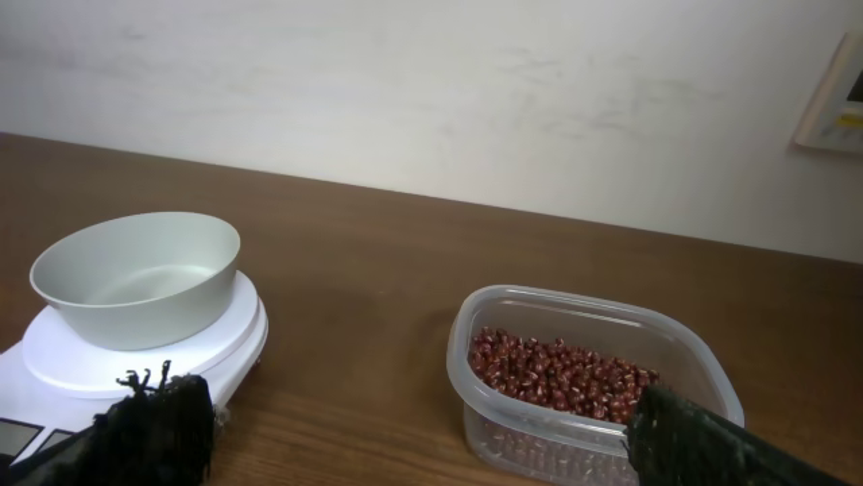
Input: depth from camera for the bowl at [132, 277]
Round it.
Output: 33cm from the camera.
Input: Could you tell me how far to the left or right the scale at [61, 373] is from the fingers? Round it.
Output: Looks like 22cm left.
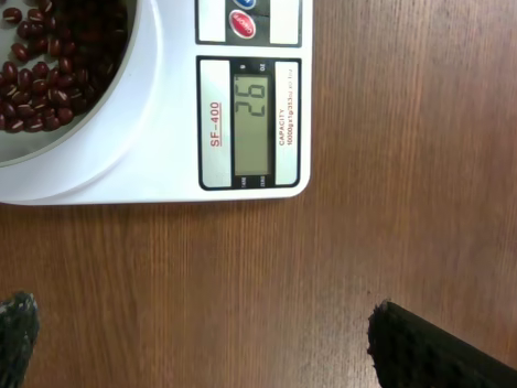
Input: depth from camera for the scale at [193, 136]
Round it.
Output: 18cm from the camera.
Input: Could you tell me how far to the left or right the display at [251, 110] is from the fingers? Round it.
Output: Looks like 2cm right.
